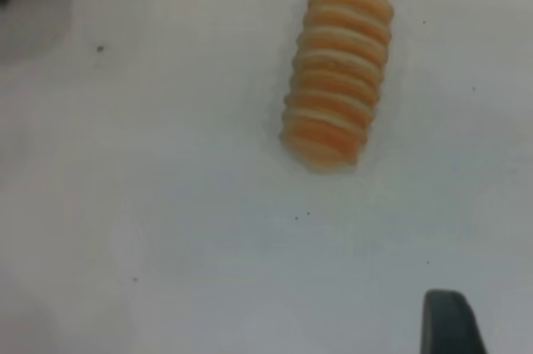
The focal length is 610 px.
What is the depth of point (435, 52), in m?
0.461
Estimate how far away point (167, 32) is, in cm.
45.2
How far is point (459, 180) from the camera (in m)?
0.430
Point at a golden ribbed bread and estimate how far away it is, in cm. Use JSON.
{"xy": [339, 61], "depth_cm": 40.8}
